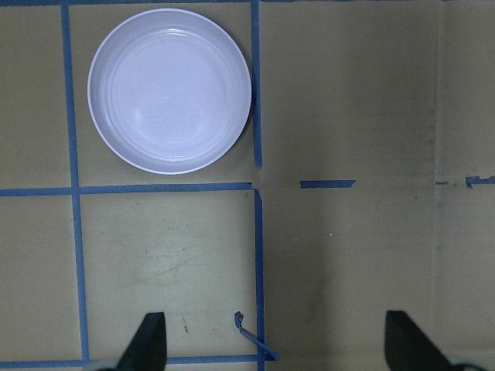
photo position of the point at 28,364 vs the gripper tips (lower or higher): lower
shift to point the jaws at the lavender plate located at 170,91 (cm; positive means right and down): [-11.5, -14.8]
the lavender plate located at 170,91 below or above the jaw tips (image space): above
